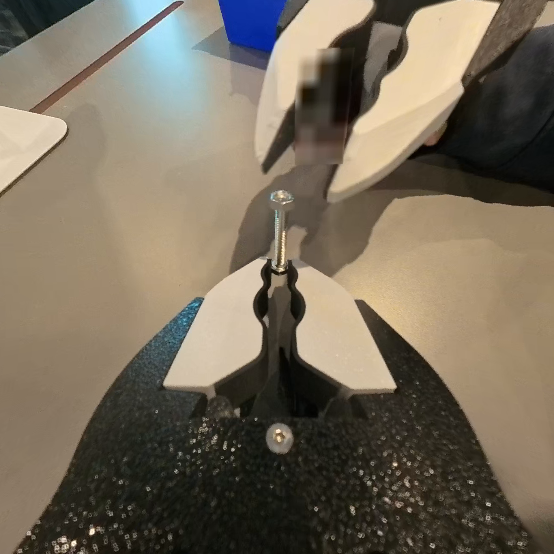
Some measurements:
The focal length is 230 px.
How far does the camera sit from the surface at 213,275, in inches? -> 6.9 in.
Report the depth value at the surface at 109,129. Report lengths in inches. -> 10.2 in.
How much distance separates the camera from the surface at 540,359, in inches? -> 5.5 in.
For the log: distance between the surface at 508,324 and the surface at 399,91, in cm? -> 15.8 cm.
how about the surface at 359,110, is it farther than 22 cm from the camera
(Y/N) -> N.
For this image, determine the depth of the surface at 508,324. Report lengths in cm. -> 14.9 cm.
